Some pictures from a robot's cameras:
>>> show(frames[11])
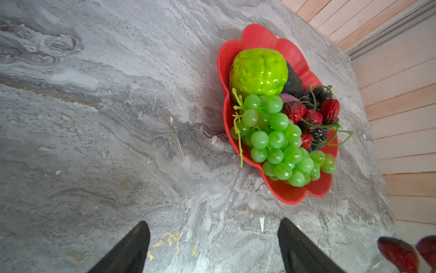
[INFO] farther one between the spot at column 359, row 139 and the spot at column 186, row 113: The spot at column 359, row 139
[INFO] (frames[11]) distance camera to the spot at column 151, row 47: 19.7 centimeters
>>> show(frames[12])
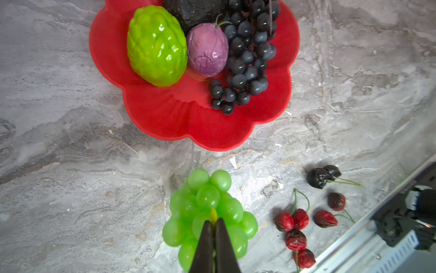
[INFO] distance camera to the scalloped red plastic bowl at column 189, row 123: 20.3 centimeters
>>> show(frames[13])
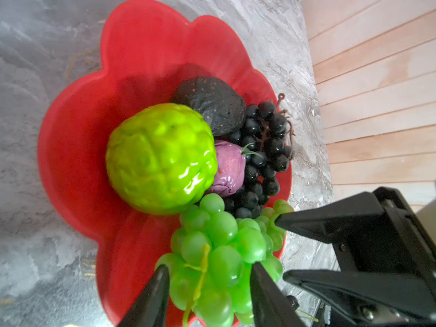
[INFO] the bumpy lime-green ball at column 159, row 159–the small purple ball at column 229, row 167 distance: 7.7 centimeters
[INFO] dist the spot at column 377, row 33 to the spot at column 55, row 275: 75.8 centimeters
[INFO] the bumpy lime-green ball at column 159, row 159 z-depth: 9.7 centimeters
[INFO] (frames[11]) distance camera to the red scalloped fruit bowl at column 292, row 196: 19.3 centimeters
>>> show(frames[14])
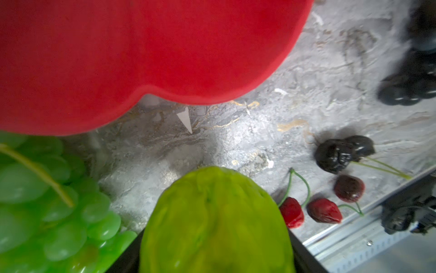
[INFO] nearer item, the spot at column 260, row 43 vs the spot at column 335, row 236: The spot at column 260, row 43
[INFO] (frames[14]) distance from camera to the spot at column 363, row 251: 25.4 centimeters
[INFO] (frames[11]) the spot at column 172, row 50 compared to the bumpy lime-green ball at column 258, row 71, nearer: The bumpy lime-green ball at column 258, row 71
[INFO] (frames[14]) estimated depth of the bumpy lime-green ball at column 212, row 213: 6.2 centimeters
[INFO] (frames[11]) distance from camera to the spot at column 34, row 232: 11.7 centimeters
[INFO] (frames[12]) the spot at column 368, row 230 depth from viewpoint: 29.8 centimeters
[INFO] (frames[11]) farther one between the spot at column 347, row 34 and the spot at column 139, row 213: The spot at column 347, row 34
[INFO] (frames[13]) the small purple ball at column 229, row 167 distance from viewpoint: 16.2 centimeters
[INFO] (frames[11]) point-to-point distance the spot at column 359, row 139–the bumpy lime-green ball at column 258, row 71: 48.2 centimeters
